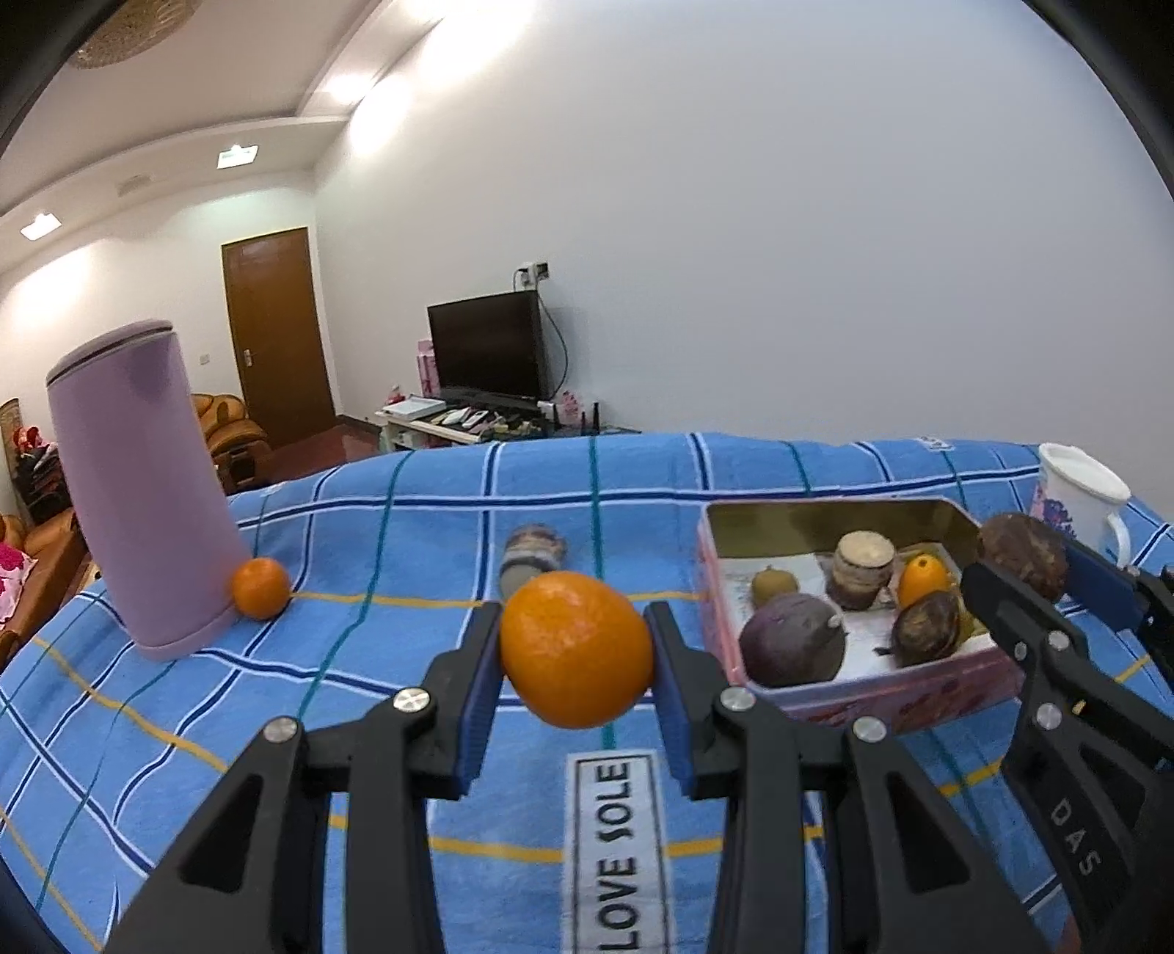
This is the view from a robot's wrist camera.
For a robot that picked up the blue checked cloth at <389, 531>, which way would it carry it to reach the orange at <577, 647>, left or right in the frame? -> Right.
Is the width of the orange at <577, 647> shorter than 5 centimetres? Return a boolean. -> True
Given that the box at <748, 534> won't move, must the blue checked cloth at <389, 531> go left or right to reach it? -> Right.
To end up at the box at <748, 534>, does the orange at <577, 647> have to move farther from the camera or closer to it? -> Farther.
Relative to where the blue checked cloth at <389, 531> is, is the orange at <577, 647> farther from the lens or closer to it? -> Closer.
